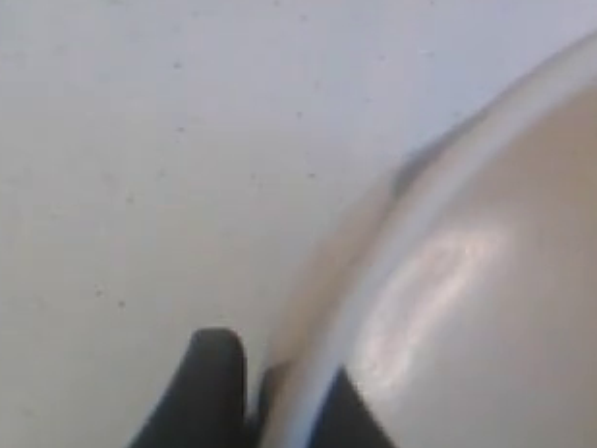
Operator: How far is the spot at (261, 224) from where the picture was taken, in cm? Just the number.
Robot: 16.2
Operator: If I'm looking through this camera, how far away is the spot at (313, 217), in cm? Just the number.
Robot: 16.5
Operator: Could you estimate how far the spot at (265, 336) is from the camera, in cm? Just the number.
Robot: 16.2
